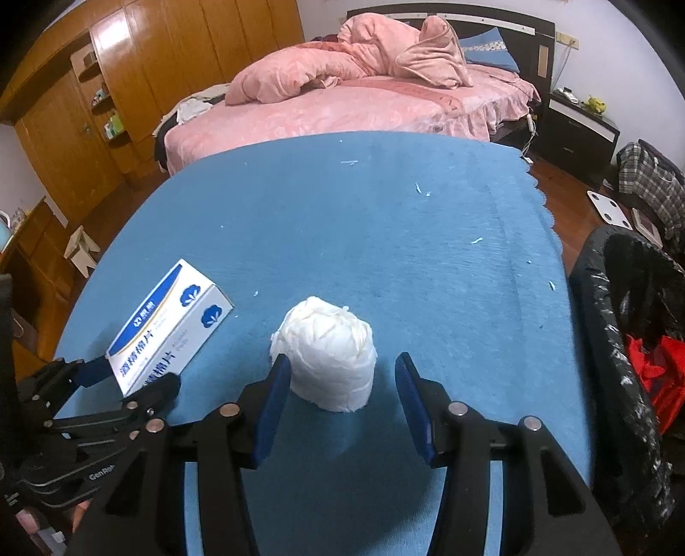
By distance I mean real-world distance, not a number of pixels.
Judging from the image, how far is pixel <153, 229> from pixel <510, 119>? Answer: 57.9 inches
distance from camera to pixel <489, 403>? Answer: 4.7 inches
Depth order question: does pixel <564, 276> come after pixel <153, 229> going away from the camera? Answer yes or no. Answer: No
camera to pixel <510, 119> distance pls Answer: 35.1 inches
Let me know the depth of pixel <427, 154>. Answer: 10.9 inches
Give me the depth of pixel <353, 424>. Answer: 5.1 inches
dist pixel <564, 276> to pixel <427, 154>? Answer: 8.2 inches
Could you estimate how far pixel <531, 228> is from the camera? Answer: 7.5 inches
